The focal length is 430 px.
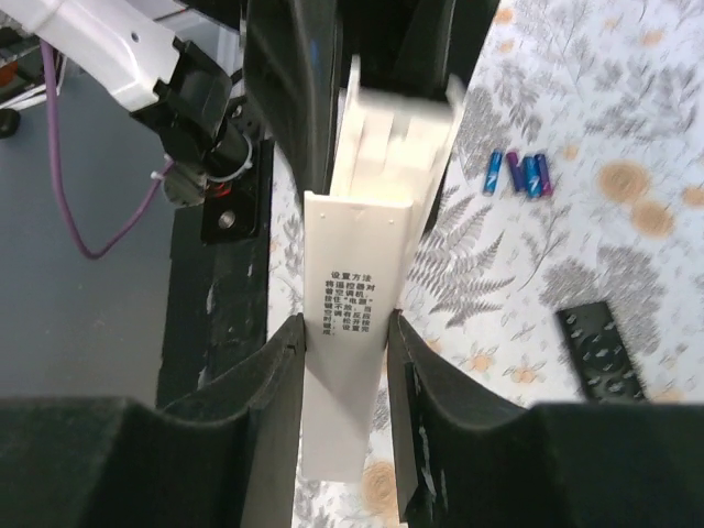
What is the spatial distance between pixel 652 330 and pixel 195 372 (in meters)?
0.405

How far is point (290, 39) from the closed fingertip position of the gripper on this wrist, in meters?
0.101

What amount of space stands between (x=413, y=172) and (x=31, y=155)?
0.744 meters

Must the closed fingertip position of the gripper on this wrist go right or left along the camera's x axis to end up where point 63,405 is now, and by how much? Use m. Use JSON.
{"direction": "left", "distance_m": 0.022}

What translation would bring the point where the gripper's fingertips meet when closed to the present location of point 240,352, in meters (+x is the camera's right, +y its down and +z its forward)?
(-0.109, 0.063, 0.277)

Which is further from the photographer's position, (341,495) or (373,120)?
(341,495)

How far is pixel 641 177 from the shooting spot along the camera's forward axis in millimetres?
366

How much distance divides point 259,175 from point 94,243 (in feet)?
0.778

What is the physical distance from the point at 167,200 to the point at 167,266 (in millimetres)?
89

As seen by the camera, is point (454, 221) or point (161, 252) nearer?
point (454, 221)

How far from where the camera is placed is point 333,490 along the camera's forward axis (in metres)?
0.355

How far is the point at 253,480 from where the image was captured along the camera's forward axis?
0.061 metres

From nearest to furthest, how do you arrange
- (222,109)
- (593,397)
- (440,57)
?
1. (440,57)
2. (593,397)
3. (222,109)

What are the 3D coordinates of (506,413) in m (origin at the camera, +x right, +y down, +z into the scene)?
(0.025, 0.023, 0.068)

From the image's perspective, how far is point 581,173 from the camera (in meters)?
0.383

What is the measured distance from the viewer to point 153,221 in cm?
52.1

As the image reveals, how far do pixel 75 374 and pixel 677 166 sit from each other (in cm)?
63.0

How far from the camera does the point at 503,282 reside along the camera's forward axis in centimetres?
37.1

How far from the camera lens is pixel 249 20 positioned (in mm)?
153

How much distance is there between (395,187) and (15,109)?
0.831 meters

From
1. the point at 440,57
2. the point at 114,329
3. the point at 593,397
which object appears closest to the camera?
the point at 440,57

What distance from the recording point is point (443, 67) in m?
0.134

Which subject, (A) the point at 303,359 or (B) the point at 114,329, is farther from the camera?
(B) the point at 114,329

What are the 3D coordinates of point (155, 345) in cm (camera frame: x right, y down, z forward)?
(-20.9, 8.2, 45.8)

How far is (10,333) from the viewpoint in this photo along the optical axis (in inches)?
20.93

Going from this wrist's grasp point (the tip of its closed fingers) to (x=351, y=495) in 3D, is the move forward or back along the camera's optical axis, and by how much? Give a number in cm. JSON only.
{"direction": "forward", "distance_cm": 20.0}

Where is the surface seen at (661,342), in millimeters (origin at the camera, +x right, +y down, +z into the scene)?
(232, 55, 321)
